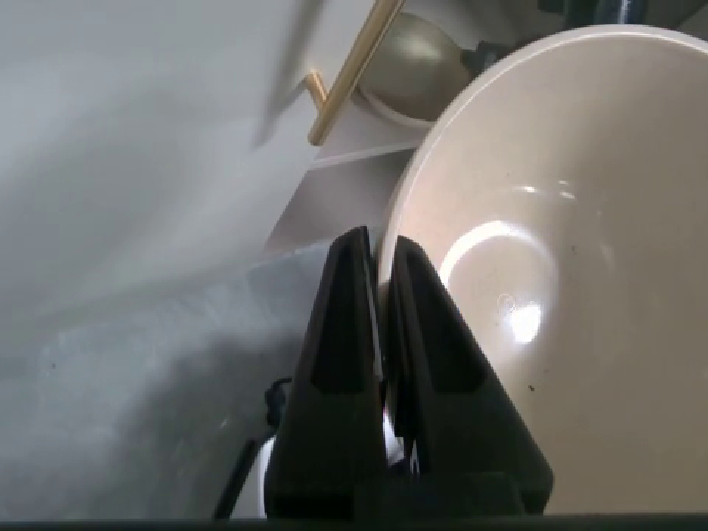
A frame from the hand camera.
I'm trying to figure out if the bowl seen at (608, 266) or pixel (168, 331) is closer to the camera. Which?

The bowl seen at (608, 266) is nearer.

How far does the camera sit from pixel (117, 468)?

About 0.663 meters.

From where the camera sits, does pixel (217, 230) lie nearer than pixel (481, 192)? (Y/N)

N

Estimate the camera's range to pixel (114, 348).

About 0.699 meters.

